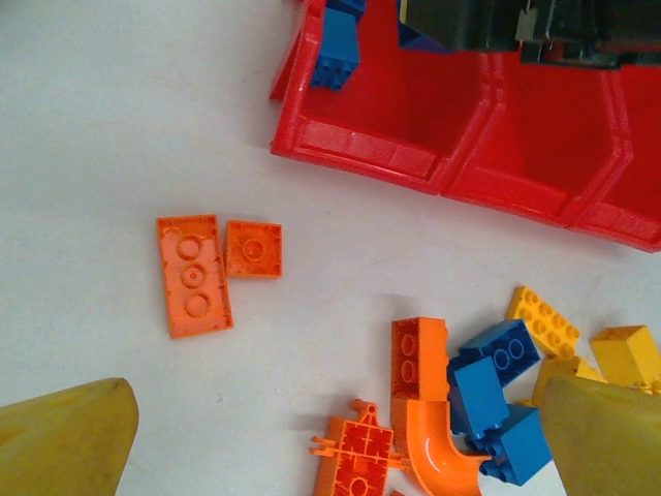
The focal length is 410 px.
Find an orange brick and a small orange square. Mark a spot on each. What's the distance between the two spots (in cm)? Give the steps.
Orange brick: pixel (191, 255), depth: about 21.7 cm
Small orange square: pixel (253, 242), depth: about 23.6 cm
Difference across the image: about 3.1 cm
Depth difference = 23.6 - 21.7 = 1.9 cm
Total distance = sqrt(difference across the image^2 + depth difference^2) = sqrt(3.1^2 + 1.9^2) = 3.6 cm
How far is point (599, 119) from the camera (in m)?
0.299
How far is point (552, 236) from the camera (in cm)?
35.3
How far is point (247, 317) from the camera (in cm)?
23.2
